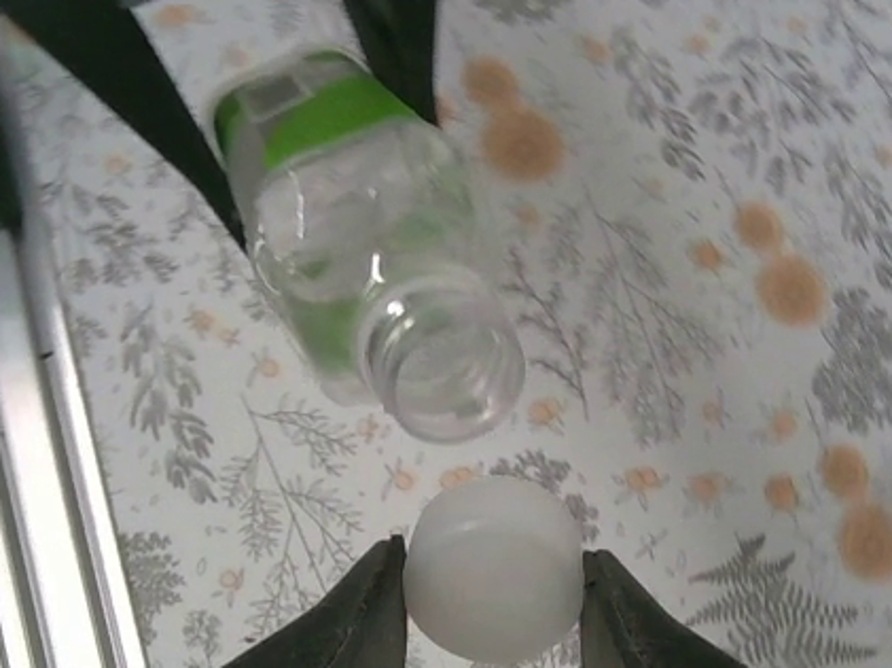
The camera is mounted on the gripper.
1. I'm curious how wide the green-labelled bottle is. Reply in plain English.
Around 0.050 m, I'd say.
